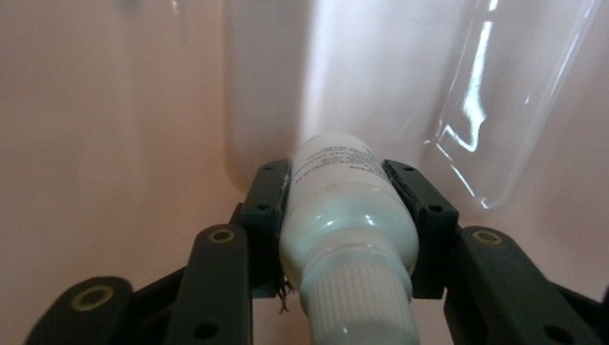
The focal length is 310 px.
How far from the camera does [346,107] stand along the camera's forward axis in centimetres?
13.8

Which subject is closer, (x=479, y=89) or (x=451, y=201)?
(x=479, y=89)

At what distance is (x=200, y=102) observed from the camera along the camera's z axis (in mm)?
137

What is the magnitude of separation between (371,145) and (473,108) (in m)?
0.046

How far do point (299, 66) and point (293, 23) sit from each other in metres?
0.017

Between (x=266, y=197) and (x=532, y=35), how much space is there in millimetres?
122

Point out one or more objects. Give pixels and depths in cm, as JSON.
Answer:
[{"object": "ribbed cap", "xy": [358, 301], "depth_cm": 5.5}]

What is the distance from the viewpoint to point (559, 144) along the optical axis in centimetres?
13.1

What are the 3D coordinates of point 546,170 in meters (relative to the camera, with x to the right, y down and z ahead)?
(0.107, -0.001, 0.136)

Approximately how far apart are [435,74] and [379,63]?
24 mm

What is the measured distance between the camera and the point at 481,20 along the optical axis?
120mm

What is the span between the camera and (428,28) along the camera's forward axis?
122 mm

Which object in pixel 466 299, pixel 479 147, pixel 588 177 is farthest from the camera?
pixel 479 147

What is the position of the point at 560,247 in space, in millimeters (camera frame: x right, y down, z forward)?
(107, 31, 129)

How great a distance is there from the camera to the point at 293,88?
5.32 inches

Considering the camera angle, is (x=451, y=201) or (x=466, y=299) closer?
(x=466, y=299)

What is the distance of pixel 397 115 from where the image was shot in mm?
138

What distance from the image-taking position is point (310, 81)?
0.133 m
